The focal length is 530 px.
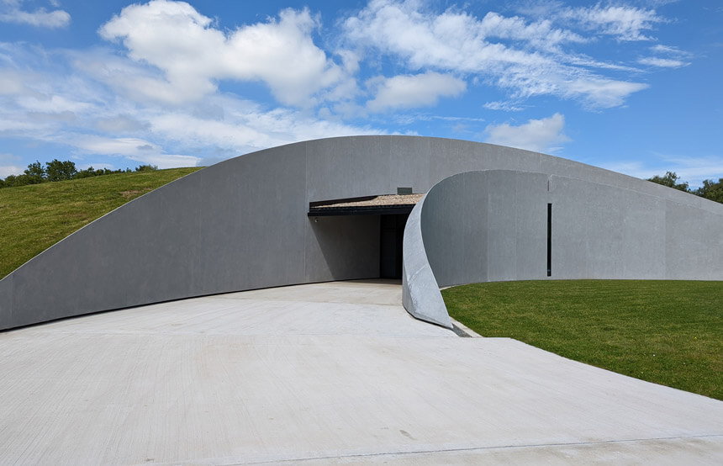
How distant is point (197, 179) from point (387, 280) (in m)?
10.7

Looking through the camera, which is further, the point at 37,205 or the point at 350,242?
the point at 350,242

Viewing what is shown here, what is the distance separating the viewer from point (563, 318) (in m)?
11.3

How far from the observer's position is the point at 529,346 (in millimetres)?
8812

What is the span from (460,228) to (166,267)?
384 inches

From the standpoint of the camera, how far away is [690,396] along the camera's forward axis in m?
5.95

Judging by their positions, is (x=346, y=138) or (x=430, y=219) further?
(x=346, y=138)

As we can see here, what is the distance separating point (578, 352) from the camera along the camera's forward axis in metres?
8.41

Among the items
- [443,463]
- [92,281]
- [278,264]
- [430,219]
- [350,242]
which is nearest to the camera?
[443,463]

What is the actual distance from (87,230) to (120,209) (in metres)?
1.16

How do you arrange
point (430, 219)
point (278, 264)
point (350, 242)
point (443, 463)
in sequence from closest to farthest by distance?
point (443, 463), point (430, 219), point (278, 264), point (350, 242)

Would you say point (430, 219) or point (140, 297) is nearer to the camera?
point (140, 297)

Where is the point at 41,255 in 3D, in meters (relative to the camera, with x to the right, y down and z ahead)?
(-6.67, 0.46, 11.09)

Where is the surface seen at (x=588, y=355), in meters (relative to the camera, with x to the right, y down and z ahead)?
(3.49, 1.88, 8.17)

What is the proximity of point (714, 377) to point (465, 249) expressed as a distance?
1223cm

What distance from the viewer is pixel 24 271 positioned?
35.2 ft

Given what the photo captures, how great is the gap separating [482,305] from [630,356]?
5257mm

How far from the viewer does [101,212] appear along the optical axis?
15.3 m

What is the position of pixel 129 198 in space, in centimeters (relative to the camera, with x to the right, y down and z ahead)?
(-757, -111, 1733)

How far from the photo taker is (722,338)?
29.3 ft

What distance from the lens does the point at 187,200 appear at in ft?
50.6

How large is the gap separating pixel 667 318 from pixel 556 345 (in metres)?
3.58

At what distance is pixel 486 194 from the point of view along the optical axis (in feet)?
64.8
